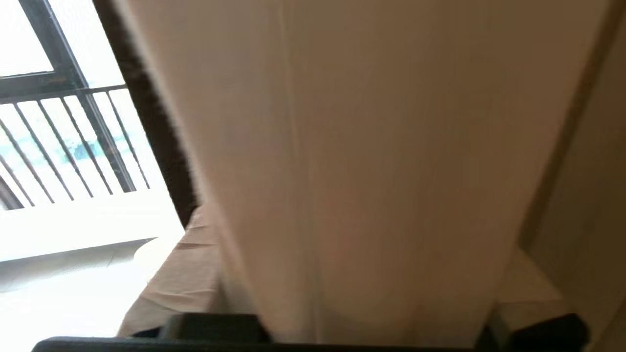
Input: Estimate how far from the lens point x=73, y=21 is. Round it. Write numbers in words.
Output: One hundred forty-nine centimetres.
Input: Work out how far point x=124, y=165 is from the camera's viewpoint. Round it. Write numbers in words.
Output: One hundred eighty-six centimetres.
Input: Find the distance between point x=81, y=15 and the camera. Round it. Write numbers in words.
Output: One hundred forty-eight centimetres.
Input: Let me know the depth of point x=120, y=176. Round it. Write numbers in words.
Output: One hundred eighty-nine centimetres.
